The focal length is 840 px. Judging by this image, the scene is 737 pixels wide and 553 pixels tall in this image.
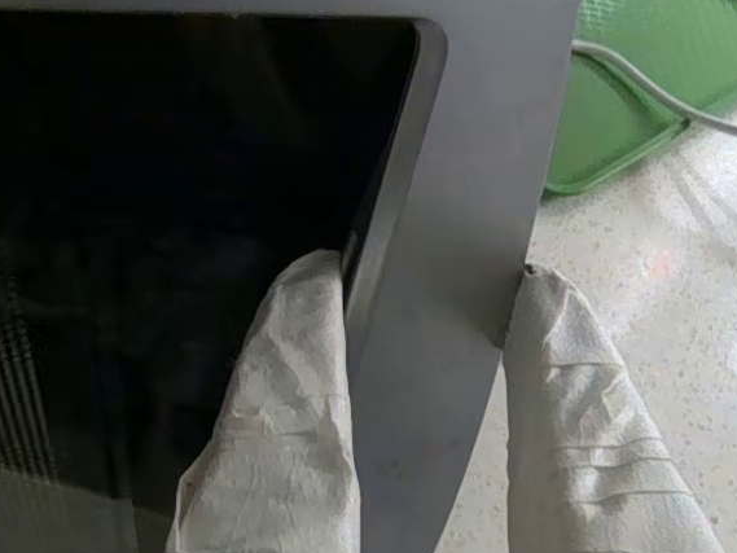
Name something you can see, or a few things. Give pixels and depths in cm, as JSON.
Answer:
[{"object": "green plastic tray", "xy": [650, 31], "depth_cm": 66.0}]

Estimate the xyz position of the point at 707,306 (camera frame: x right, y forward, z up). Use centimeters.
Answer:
(18.9, 47.2, -1.7)

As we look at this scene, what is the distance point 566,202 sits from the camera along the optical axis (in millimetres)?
508

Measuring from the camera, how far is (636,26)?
2.164ft

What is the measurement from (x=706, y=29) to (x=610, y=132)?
0.623 ft

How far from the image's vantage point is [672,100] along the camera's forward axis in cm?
58.1

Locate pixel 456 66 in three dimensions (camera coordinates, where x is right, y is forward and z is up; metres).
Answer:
(0.012, 0.119, 0.029)

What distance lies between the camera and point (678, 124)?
1.859 ft

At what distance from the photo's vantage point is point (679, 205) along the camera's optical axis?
52.6cm

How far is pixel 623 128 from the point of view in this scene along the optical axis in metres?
0.564

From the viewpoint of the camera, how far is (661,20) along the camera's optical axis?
675 mm

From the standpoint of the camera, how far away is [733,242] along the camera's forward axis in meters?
0.511

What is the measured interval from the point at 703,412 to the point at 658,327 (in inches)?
2.11
